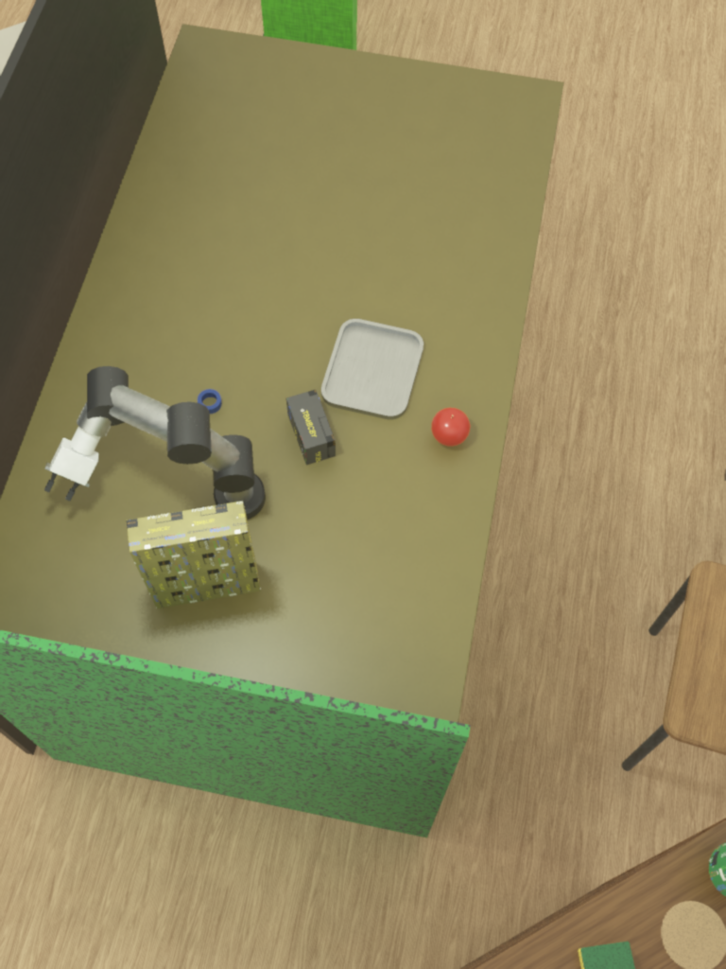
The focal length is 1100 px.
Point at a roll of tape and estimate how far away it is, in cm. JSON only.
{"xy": [214, 395], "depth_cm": 225.3}
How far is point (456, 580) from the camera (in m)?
2.09
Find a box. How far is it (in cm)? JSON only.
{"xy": [195, 554], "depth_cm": 187.3}
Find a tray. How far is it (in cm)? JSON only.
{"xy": [372, 369], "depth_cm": 229.5}
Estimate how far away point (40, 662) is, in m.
1.90
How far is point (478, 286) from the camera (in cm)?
239.3
